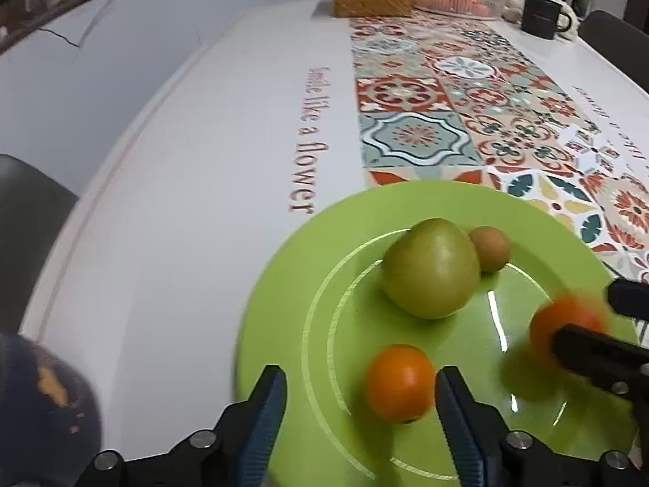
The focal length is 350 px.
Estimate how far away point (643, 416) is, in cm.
6.8
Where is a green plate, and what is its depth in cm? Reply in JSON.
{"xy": [303, 297], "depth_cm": 18.1}
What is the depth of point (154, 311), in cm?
19.7
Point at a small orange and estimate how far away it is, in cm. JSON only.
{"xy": [400, 383], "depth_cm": 13.3}
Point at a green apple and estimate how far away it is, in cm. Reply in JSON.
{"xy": [431, 275], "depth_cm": 15.4}
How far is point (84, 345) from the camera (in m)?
0.183
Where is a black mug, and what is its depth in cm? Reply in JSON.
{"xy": [543, 14], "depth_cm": 49.4}
